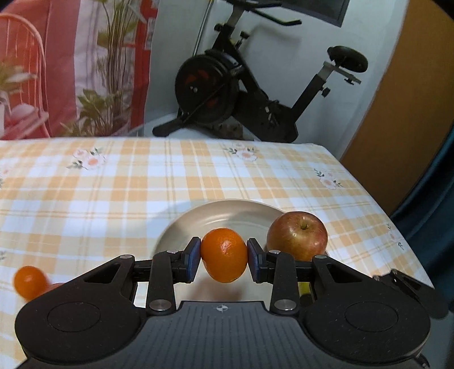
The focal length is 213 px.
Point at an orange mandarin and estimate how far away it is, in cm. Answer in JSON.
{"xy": [223, 255], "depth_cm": 13.5}
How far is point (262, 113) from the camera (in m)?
1.061
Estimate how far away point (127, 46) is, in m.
0.590
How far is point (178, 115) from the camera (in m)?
1.455
